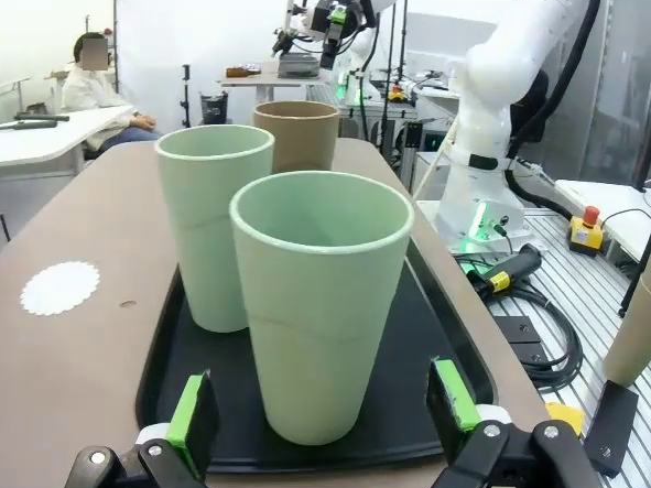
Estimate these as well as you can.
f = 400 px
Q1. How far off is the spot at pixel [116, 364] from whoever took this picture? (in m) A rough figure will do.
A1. Roughly 0.29 metres.

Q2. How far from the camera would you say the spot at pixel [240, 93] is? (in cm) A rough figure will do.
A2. Roughly 292 centimetres.

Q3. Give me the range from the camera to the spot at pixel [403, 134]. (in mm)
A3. Roughly 2319 millimetres.

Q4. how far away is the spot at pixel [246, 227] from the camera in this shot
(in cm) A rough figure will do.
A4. Roughly 17 centimetres.

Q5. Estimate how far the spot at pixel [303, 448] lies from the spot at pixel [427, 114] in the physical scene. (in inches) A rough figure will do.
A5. Roughly 98 inches.

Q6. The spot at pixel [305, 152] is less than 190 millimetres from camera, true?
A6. No.

